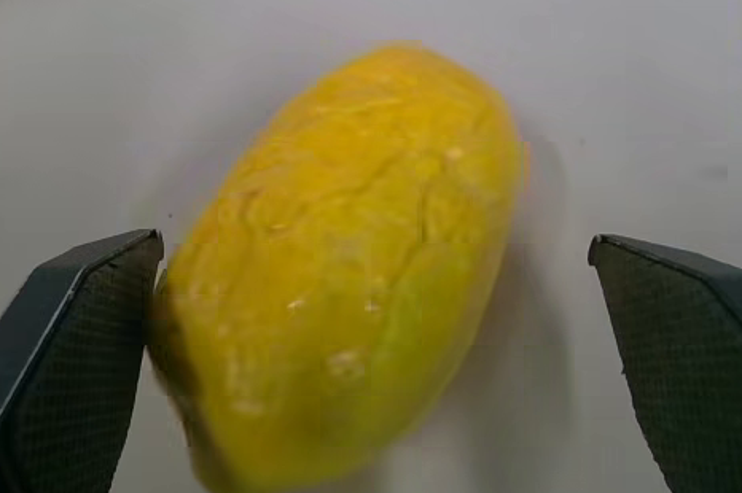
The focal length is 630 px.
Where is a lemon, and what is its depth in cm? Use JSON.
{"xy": [346, 267], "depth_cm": 7.7}
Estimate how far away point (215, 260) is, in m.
0.083
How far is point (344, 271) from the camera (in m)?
0.077
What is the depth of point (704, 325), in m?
0.072
